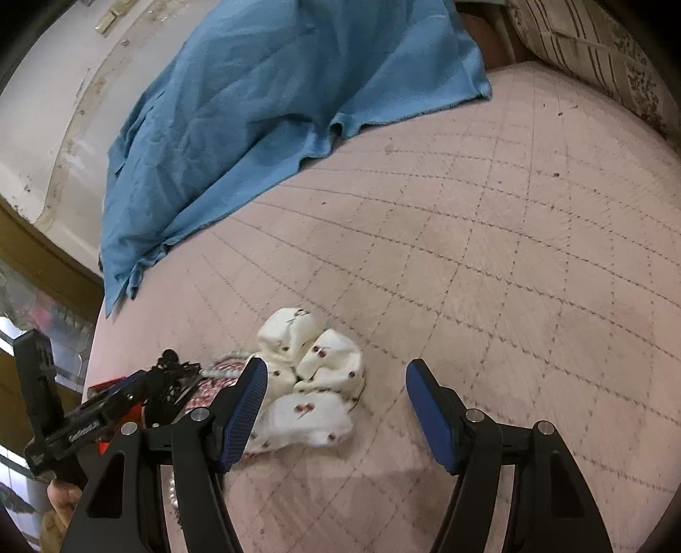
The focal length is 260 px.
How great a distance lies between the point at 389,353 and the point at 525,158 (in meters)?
0.189

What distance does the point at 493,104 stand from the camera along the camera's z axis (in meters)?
0.198

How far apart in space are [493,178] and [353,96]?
26.2cm

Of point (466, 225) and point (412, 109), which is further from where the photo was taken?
point (412, 109)

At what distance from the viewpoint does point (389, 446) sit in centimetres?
11.8

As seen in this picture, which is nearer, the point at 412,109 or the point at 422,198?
the point at 422,198

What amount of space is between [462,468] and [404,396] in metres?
0.072

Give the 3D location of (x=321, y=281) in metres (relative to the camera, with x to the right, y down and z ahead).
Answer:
(-0.011, -0.009, 0.199)

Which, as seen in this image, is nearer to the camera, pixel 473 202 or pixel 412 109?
pixel 473 202

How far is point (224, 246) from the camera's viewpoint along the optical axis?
31.6 cm

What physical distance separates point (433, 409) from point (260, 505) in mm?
145

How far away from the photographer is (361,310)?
169mm

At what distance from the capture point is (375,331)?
0.515ft

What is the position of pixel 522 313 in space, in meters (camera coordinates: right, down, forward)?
(0.099, 0.011, 0.113)

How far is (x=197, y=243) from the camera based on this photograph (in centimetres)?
38.2

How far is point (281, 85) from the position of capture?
0.267 metres

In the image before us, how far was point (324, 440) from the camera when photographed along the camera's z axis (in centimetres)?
10.0
